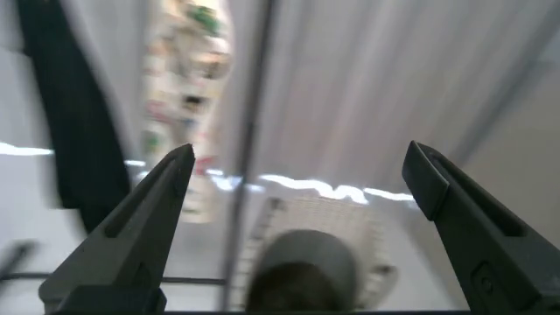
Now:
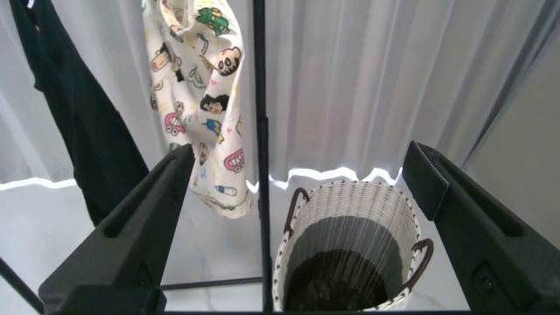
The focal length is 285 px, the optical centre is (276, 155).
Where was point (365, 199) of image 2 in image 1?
[333, 216]
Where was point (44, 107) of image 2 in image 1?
[17, 68]
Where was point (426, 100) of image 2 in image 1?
[404, 130]
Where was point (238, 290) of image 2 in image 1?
[194, 288]
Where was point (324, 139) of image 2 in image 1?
[302, 151]
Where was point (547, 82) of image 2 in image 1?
[511, 134]
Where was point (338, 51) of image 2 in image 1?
[330, 69]
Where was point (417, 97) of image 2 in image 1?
[396, 126]
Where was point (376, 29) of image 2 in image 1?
[369, 56]
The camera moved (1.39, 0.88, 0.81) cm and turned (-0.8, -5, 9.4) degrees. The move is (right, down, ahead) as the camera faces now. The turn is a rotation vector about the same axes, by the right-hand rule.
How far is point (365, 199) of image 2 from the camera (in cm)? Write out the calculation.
Match in image 1: (333, 216)
Lens distortion: small
Corrected for the turn = (333, 216) rotated by (0.8, 5, -9.4) degrees = (368, 201)
Disparity in x = 368 - 365 = 3 px, too small to triangulate
Estimated depth ≈ 90.7 cm
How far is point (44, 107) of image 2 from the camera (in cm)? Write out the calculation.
Match in image 1: (17, 68)
Lens distortion: small
Corrected for the turn = (17, 68) rotated by (0.8, 5, -9.4) degrees = (48, 109)
Disparity in x = 48 - 44 = 4 px, too small to triangulate
Estimated depth ≈ 127.9 cm
